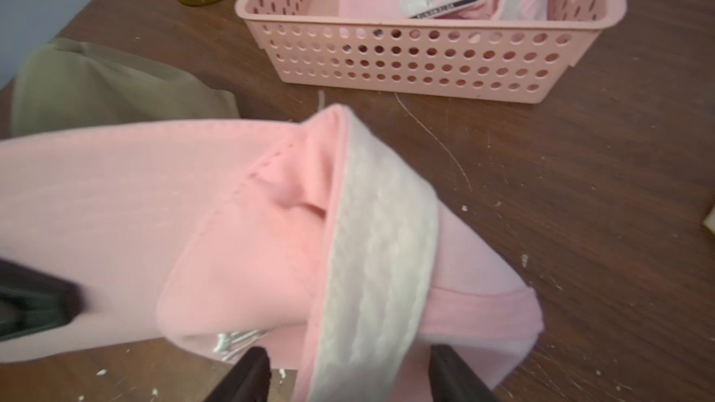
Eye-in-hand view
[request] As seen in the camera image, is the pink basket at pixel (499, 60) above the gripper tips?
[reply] Yes.
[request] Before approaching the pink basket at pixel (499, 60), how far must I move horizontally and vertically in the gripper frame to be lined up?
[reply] Move the gripper 12.7 cm right and 8.7 cm up.
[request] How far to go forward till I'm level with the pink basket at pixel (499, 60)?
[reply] Approximately 18.3 cm.
